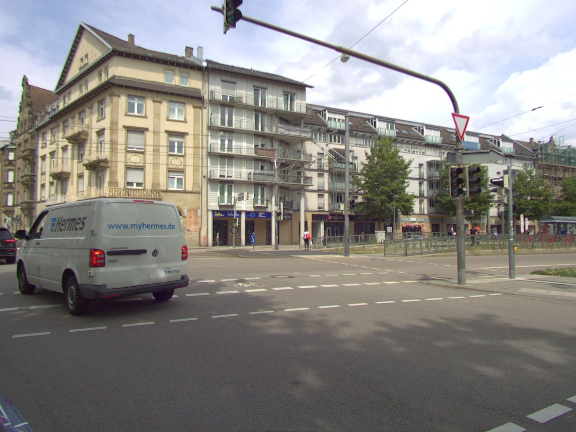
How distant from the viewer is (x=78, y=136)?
37026 mm

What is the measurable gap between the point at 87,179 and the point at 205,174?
1236 centimetres

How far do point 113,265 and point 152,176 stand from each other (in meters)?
32.2

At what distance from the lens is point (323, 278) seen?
39.4ft

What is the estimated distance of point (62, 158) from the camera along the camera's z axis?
4269 cm

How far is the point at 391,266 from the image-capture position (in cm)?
1650

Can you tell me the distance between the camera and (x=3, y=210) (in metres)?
55.9

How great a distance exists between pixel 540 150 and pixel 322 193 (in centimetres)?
5013

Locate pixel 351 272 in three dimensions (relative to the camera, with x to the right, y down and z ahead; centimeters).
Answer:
(244, 211, 1386)

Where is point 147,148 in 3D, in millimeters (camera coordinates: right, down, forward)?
(-13994, -6538, 35340)

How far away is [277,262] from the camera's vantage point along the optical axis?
18184 mm

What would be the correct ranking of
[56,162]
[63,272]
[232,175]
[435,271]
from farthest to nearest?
[56,162], [232,175], [435,271], [63,272]

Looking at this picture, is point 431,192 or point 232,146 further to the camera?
point 431,192

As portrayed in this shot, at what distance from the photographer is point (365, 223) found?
51585 mm

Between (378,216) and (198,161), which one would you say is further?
(378,216)

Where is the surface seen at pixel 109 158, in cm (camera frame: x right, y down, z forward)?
(-1710, -537, 3392)

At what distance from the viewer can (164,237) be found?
6.03 m

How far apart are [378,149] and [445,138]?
2178cm

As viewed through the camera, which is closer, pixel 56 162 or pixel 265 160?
pixel 265 160

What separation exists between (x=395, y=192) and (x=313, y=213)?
10706mm

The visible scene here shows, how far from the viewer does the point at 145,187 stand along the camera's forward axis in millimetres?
35011

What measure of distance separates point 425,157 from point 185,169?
38796 millimetres

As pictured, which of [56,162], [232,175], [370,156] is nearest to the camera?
[232,175]
